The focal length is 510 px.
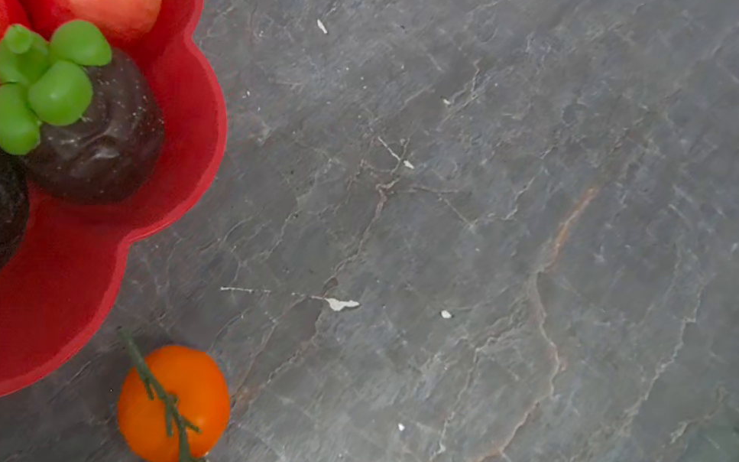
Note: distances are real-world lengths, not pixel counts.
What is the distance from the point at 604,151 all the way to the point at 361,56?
159 millimetres

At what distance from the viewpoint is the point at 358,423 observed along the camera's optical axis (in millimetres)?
234

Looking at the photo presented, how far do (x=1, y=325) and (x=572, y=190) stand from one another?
0.300 metres

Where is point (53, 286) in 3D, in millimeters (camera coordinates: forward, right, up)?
(174, -119, -20)

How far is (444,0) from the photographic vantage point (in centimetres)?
34.0

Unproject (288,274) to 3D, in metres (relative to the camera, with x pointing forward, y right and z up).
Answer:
(0.243, -0.040, -0.020)

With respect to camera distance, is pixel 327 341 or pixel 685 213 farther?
pixel 685 213

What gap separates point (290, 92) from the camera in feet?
0.906

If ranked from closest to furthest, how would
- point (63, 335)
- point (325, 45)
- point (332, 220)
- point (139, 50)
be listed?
point (63, 335) < point (139, 50) < point (332, 220) < point (325, 45)

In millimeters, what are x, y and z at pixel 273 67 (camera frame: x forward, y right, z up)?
(277, -54, 82)

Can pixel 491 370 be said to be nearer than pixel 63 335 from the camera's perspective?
No

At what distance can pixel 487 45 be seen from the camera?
0.340 m

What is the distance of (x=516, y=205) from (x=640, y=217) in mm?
83

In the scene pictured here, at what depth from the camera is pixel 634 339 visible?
1.011ft

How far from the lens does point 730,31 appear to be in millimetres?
431

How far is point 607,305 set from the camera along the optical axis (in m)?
0.309

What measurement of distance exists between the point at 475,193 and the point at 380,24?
0.359ft

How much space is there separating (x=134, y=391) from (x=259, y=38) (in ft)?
0.616

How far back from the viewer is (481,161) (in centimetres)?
30.9

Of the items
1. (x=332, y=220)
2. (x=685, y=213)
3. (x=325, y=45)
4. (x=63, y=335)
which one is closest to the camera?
(x=63, y=335)

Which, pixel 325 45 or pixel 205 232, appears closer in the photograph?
pixel 205 232

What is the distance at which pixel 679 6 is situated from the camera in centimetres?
41.9

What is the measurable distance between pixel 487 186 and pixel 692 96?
0.590 ft
